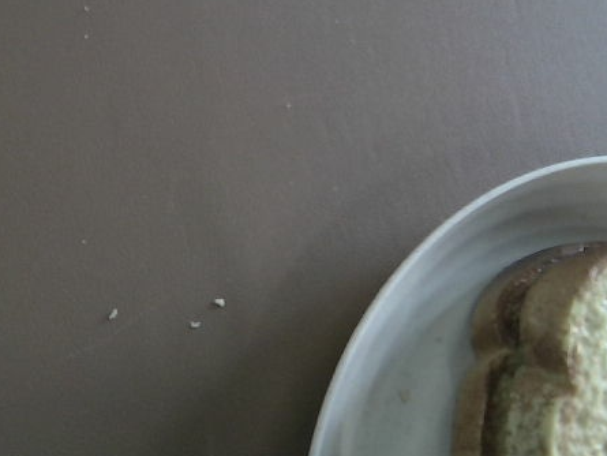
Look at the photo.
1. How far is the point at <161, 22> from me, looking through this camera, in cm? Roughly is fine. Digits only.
18
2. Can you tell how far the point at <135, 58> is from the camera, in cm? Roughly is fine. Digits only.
18
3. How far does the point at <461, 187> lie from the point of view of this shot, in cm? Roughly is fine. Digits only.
20
